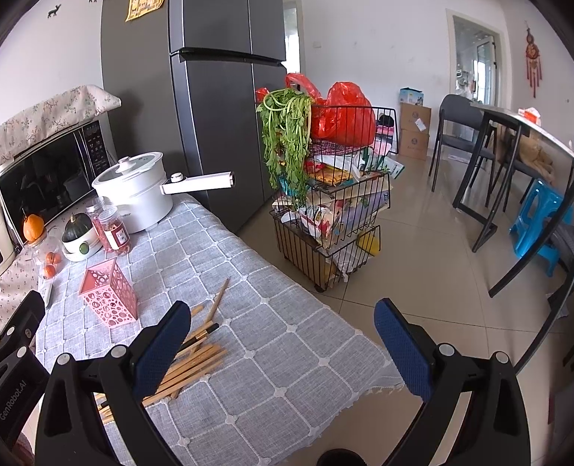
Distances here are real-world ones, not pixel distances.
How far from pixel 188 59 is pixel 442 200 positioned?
162.8 centimetres

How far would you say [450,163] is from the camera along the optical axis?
2068 millimetres

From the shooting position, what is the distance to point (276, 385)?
240 mm

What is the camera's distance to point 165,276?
421 millimetres

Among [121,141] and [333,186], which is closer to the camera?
[333,186]

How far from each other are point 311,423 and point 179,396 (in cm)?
17.4

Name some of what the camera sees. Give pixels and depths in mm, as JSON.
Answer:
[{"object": "chopsticks", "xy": [190, 362], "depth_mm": 267}, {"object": "holder", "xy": [109, 290], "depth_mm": 273}]

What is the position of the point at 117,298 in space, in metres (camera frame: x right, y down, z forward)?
(-0.277, 0.105, 0.287)

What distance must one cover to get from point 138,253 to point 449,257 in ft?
3.897

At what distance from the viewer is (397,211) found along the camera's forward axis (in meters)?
1.190

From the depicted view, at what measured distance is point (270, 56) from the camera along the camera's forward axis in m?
0.906

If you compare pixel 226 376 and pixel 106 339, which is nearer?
pixel 226 376

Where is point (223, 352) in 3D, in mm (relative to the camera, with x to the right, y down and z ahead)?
(-89, 169, 283)

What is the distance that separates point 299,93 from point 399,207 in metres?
1.045

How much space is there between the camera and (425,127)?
185.6 centimetres

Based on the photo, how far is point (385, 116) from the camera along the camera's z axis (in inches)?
82.44

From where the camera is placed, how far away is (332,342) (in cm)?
28.8

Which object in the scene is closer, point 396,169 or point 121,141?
point 396,169
